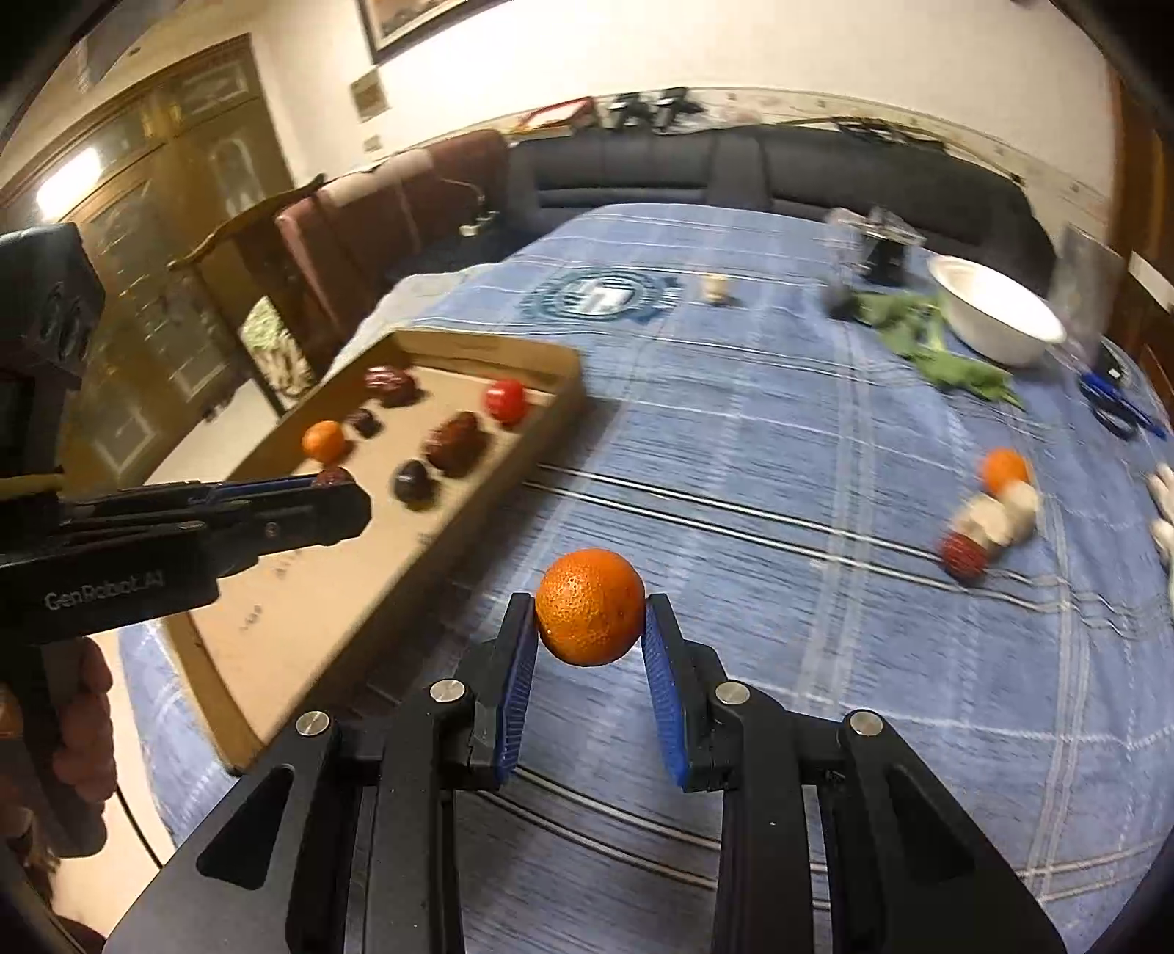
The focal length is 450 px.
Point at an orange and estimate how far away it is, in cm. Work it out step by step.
Position in the image: (590, 607)
Endpoints: (590, 548), (590, 666)
Span in the image = 666 - 548 = 118 px
Actual span ≈ 3.1 cm
Depth = focal length · actual span / span in the image = 450 · 3.1 / 118 = 11.8 cm
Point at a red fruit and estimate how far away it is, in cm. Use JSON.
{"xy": [962, 556], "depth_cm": 15.6}
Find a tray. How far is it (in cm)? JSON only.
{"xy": [243, 690], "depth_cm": 18.0}
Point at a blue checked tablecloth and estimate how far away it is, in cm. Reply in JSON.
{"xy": [808, 478], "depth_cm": 22.1}
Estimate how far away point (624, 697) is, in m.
0.167
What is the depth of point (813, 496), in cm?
21.4
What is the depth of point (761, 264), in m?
0.408
